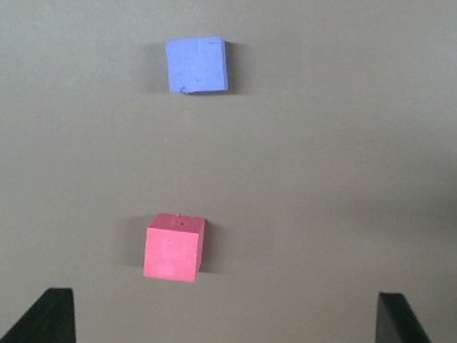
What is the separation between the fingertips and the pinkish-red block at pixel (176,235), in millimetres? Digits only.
434
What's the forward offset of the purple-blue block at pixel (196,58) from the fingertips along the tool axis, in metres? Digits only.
0.413
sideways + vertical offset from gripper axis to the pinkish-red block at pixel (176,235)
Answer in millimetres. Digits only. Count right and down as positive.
[-84, 97]
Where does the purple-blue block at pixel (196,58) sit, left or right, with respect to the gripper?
left
